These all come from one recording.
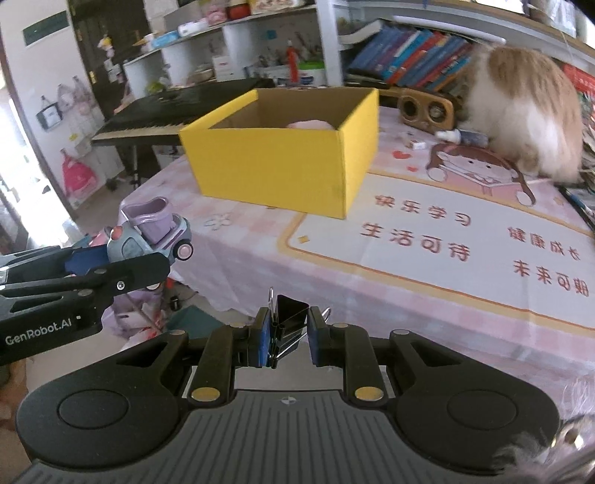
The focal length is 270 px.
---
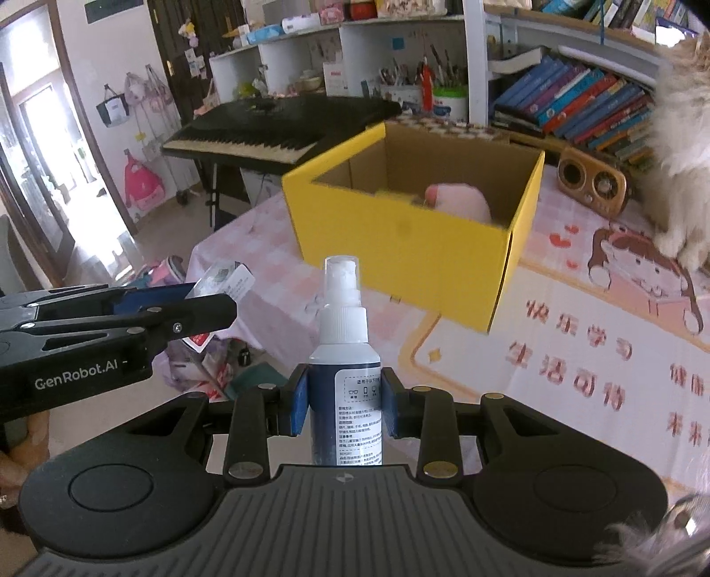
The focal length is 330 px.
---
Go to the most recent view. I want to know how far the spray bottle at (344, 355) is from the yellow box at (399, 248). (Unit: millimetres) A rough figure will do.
189 mm

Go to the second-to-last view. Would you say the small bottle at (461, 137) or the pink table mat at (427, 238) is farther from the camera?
the small bottle

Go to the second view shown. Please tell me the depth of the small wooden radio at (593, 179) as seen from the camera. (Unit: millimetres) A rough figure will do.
392 mm

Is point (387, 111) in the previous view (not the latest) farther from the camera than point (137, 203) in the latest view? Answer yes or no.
no

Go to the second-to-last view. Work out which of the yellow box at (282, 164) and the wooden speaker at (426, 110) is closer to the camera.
the yellow box

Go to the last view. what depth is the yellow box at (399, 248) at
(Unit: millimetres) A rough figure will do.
294 mm

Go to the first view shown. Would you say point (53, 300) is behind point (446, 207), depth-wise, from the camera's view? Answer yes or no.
no

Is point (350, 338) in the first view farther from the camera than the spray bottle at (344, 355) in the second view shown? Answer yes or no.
no

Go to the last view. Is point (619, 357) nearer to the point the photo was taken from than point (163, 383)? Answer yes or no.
yes

